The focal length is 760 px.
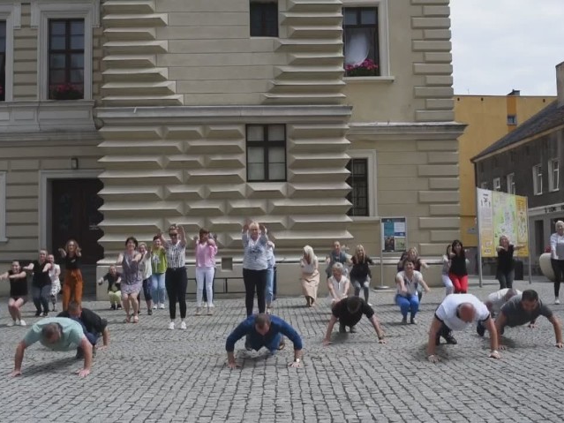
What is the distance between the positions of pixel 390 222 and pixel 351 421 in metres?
14.8

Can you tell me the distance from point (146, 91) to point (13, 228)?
6296mm

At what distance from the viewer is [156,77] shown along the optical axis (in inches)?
797

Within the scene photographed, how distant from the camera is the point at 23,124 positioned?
74.8ft

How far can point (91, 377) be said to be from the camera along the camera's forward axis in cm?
945

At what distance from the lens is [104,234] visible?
20.4 meters

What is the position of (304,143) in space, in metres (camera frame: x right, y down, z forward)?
(0.61, -1.80, 20.19)

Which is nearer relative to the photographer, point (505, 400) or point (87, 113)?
point (505, 400)

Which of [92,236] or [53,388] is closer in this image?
[53,388]

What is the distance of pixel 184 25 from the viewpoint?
67.1 ft

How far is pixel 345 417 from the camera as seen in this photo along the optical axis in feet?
23.9

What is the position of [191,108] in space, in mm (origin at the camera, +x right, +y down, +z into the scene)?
(-2396, -2721, 20055)

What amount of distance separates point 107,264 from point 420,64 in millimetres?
10769

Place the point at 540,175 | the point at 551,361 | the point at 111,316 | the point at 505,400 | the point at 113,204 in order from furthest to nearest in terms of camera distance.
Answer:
the point at 540,175 → the point at 113,204 → the point at 111,316 → the point at 551,361 → the point at 505,400

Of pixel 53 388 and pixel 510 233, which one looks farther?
pixel 510 233

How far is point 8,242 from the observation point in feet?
74.3

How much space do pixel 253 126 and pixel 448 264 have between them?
7141 mm

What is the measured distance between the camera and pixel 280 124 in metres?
20.4

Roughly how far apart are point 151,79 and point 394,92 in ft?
23.6

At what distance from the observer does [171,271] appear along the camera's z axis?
549 inches

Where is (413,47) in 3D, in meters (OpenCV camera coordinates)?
(3.90, -4.87, 22.65)

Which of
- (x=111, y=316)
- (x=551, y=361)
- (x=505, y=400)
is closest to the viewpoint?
(x=505, y=400)

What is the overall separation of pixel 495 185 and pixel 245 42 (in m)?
39.3
